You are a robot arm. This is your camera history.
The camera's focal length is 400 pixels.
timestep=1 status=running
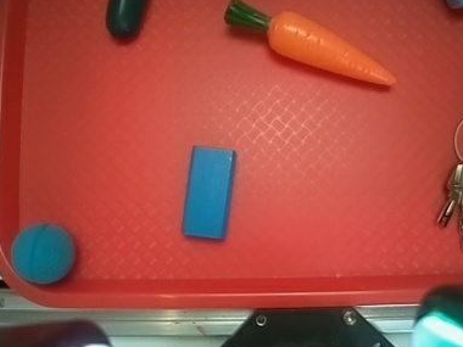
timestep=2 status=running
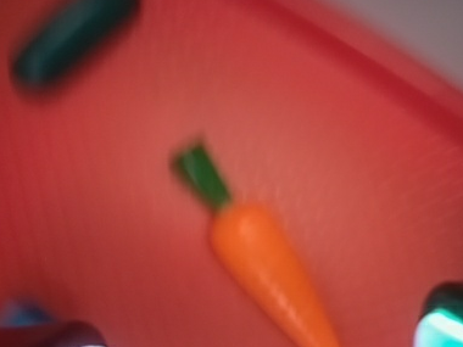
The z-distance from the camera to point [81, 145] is 18.9 centimetres.
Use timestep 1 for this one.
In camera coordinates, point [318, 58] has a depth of 27.8 centimetres.
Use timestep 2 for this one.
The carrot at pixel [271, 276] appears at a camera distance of 16.8 centimetres.
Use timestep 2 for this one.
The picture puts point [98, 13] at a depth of 18.4 centimetres.
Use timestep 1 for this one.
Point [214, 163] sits 28.0 centimetres from the camera.
